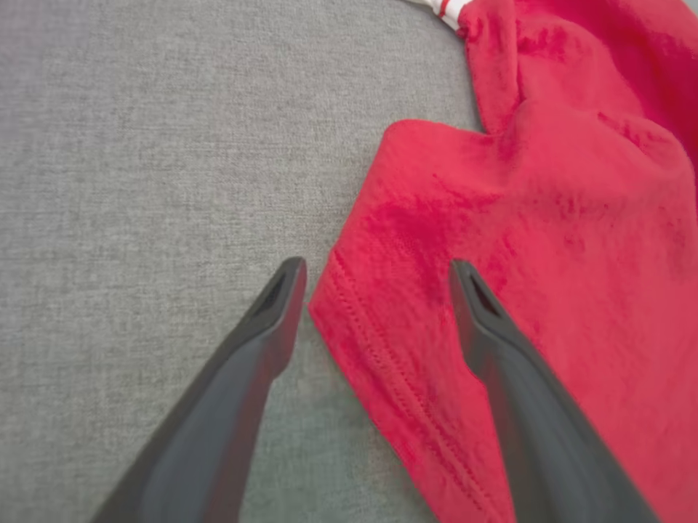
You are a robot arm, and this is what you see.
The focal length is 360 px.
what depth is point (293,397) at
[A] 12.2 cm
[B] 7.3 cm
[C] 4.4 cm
A
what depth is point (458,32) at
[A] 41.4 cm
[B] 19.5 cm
B
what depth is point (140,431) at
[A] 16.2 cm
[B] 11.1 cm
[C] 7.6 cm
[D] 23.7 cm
B
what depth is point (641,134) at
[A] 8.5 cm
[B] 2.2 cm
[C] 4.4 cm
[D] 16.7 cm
D
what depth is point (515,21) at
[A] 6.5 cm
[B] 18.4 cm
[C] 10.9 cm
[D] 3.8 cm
B
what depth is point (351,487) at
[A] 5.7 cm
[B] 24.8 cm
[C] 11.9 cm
C
